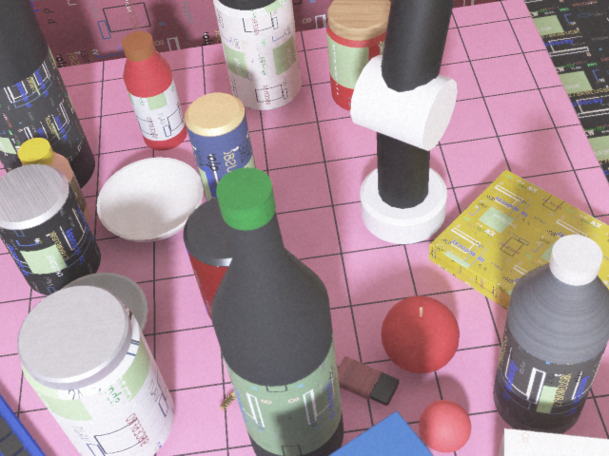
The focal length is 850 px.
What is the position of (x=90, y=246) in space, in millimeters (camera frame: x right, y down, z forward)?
(-198, 17, 777)

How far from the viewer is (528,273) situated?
1.928 ft

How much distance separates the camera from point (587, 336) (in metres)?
0.554

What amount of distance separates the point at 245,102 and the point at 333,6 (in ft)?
0.474

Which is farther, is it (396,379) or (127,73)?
(127,73)

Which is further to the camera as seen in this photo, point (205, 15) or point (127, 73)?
point (205, 15)

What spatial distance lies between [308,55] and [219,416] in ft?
1.483

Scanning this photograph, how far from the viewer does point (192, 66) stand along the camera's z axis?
97.4cm

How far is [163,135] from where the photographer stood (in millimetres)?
877

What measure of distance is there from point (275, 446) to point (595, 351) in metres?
0.234

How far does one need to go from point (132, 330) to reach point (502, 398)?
0.942ft

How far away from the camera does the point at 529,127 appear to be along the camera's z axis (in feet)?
2.848

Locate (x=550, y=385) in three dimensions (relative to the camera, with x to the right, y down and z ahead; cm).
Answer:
(17.2, 11.0, 59.7)

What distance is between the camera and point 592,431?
66.3cm

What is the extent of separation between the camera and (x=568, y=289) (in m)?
0.541

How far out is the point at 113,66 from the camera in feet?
3.241

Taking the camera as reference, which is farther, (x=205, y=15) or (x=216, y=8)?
(x=205, y=15)
